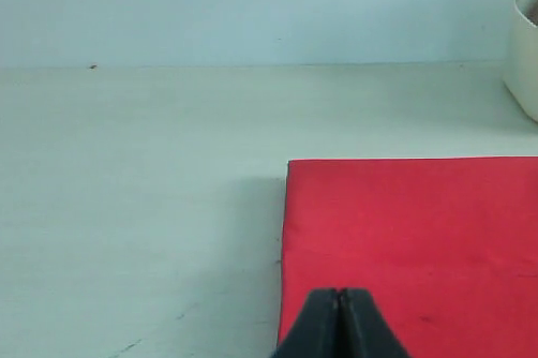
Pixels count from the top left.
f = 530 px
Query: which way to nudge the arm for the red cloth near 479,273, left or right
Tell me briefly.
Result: Right!
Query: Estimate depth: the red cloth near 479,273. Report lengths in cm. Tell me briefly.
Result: 36cm, roughly.
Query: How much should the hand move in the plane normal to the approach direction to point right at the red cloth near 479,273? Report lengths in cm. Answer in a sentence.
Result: Move 10cm right and 11cm down.
